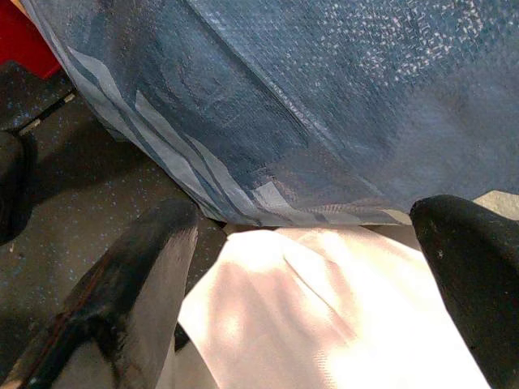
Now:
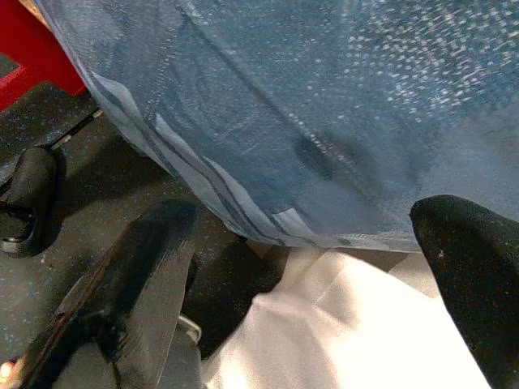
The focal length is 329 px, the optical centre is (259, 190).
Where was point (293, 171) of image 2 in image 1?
[271, 142]
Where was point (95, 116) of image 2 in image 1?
[66, 100]
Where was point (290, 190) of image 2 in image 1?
[269, 163]
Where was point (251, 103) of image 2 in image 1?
[233, 73]
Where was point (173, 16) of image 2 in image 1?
out of view
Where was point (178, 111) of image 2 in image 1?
[159, 85]
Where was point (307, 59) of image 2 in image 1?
[286, 27]
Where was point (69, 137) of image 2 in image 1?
[38, 121]
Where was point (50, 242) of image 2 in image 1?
[19, 231]
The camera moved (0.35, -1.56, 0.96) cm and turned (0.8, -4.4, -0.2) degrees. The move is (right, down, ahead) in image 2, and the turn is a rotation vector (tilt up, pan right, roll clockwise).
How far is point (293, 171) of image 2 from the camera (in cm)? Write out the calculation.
Match in image 1: (271, 142)
Lens distortion: small
Corrected for the turn = (271, 142) rotated by (-0.8, 4.4, 0.2) degrees = (297, 147)
Disparity in y = 147 − 171 = -24 px
Pixels from centre = 147 − 190 = -43 px
Depth = (focal length × move down − pixels from centre × move ahead) ÷ disparity = (329 × (-1.56) − (-43) × 0.96) ÷ (-24) = (-513.24 − (-41.28)) ÷ (-24) = -471.96 ÷ (-24) = 19.7 cm
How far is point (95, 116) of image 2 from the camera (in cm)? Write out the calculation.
Match in image 1: (66, 100)
Lens distortion: small
Corrected for the turn = (66, 100) rotated by (-0.8, 4.4, 0.2) degrees = (99, 108)
Disparity in y = 108 − 116 = -8 px, too small to triangulate
Depth by eye ≈ 56.6 cm
